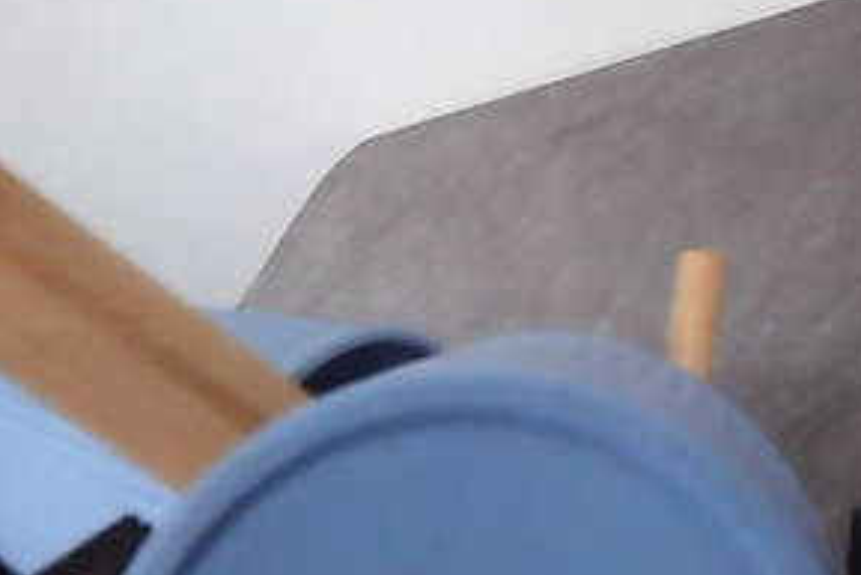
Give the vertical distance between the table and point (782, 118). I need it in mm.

~0 mm.

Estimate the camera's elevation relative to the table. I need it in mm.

~320 mm.

